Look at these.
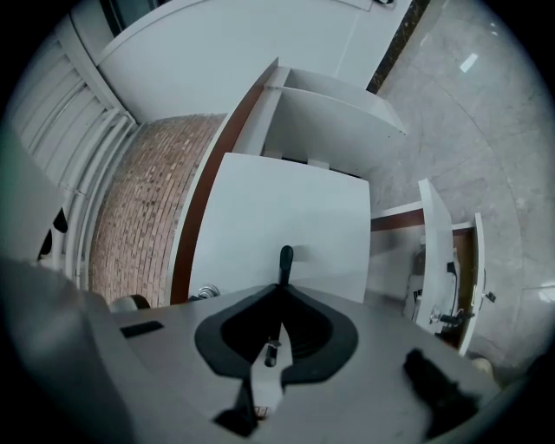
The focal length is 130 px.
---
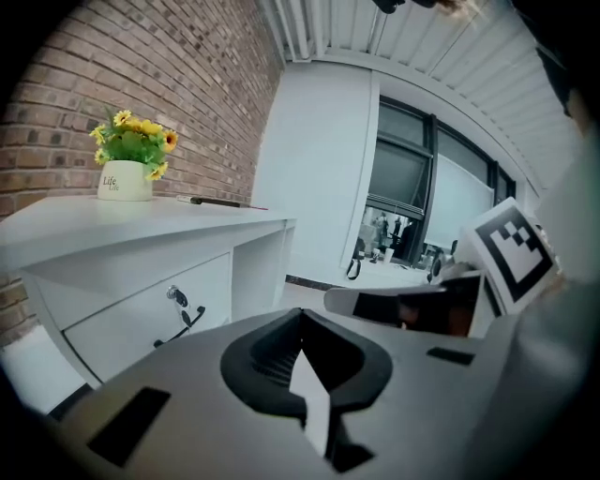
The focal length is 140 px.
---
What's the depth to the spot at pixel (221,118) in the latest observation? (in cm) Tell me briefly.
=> It's roughly 68.9 centimeters from the lens.
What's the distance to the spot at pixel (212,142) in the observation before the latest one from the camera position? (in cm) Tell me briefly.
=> Maybe 23.5 centimeters.
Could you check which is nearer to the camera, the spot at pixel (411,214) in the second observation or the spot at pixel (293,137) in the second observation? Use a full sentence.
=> The spot at pixel (293,137) in the second observation is nearer the lens.
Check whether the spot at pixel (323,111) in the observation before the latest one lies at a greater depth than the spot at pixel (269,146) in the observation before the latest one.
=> no
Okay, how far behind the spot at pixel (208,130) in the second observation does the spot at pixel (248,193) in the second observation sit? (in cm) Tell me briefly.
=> My estimate is 71.1 centimeters.
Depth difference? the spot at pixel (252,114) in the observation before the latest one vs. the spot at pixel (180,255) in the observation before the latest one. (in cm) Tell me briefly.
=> 16.9 centimeters farther.
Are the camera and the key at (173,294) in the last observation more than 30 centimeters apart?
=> no
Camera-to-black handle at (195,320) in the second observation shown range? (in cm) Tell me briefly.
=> 19.5 centimeters, roughly.
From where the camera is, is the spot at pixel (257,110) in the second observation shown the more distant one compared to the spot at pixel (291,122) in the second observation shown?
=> no
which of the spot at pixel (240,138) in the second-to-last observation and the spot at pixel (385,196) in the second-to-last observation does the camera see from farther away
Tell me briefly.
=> That's the spot at pixel (385,196) in the second-to-last observation.
